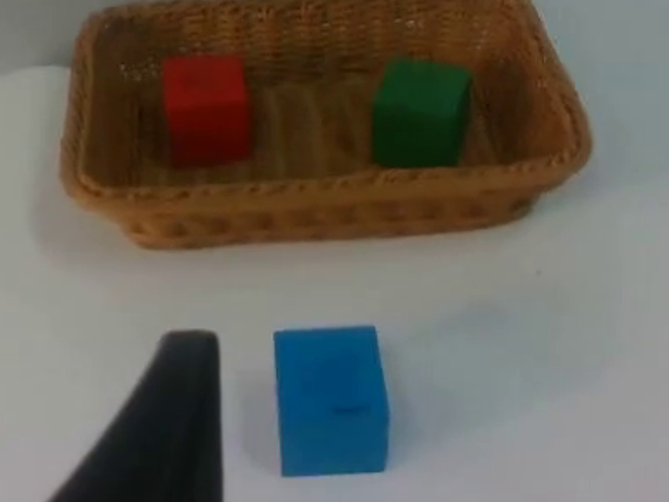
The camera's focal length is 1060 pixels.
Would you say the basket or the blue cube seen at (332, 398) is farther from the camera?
basket
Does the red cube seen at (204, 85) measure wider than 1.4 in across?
Yes
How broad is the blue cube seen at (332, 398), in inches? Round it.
2
